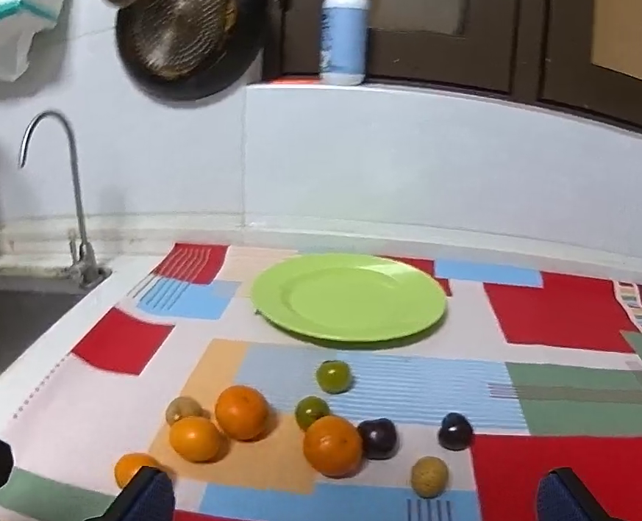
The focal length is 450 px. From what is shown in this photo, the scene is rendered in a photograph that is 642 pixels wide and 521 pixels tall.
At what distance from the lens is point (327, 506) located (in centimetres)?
25.8

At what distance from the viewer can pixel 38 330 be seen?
0.613m

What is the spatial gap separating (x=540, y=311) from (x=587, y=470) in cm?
27.5

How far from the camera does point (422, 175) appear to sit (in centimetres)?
59.8

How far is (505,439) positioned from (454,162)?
0.387 metres

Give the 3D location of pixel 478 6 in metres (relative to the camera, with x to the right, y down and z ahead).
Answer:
(0.215, -0.381, 0.560)

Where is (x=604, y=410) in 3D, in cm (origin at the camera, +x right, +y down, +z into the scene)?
(26.2, 13.0, 34.2)

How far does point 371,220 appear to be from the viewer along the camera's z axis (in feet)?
2.075

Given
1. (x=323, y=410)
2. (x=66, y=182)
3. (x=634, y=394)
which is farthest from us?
(x=66, y=182)

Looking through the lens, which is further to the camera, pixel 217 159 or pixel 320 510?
pixel 217 159

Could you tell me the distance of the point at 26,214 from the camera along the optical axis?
0.694 m

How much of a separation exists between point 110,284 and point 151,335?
17.5 cm

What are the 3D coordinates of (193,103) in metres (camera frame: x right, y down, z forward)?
(-0.181, -0.227, 0.599)

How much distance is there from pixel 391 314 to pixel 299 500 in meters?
0.262

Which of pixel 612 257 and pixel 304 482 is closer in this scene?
pixel 304 482

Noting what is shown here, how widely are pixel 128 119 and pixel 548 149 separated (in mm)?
600

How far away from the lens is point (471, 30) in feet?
1.884

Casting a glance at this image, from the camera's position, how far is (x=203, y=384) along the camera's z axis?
1.231 ft

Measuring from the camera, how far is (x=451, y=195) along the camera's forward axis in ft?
1.981

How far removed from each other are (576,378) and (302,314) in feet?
0.972

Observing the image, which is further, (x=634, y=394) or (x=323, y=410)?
(x=634, y=394)

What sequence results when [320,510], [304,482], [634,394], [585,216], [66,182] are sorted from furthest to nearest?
[66,182], [585,216], [634,394], [304,482], [320,510]

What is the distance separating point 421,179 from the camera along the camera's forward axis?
601mm
